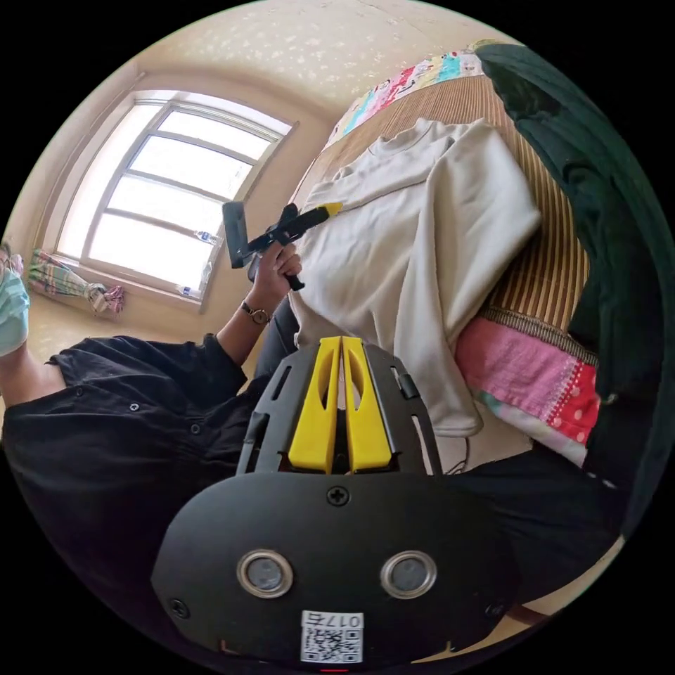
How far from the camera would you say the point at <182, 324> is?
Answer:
Around 1.53 meters.
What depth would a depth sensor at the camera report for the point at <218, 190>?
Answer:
Around 1.37 meters.
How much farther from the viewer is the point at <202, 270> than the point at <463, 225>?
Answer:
Around 1.39 meters.
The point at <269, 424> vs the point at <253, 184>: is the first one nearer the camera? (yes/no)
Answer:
Yes.
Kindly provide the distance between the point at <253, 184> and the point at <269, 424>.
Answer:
Around 2.12 meters.
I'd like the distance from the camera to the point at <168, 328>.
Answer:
Around 1.47 meters.
